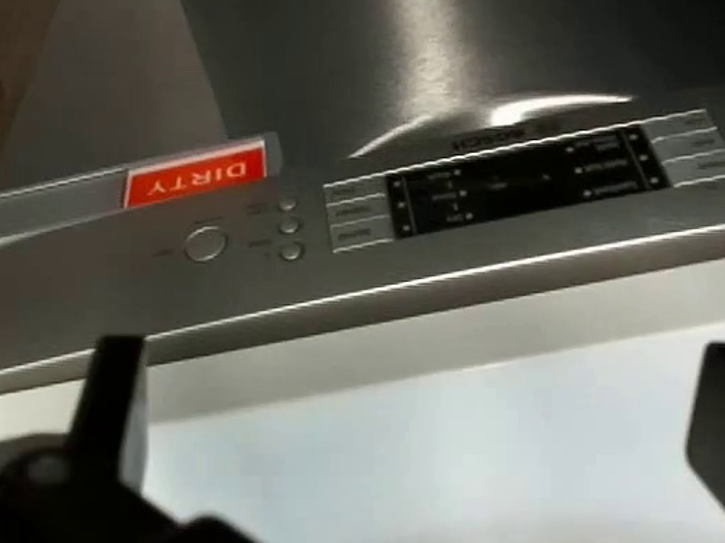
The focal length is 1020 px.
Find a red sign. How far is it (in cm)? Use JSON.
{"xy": [214, 170], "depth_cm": 55.2}
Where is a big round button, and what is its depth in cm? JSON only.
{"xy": [202, 246], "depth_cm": 49.4}
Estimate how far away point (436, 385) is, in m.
0.41
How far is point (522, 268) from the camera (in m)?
0.43
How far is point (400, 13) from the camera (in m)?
0.66
